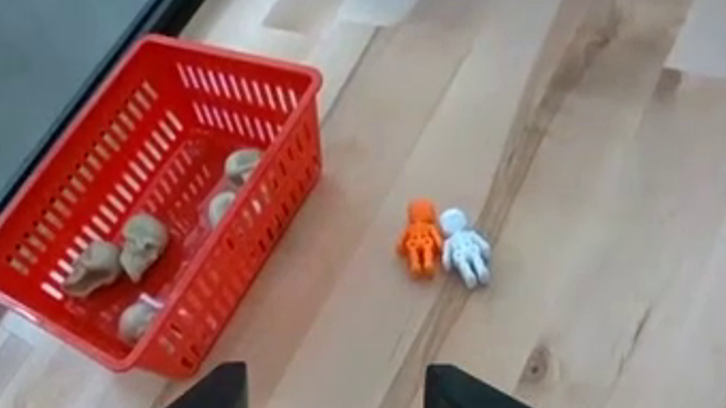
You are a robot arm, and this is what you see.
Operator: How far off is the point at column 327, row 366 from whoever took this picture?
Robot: Approximately 28.8 centimeters
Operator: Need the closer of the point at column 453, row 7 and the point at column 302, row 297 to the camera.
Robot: The point at column 302, row 297
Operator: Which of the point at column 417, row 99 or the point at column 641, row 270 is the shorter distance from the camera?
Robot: The point at column 641, row 270
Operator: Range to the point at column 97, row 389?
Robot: Approximately 30.8 centimeters
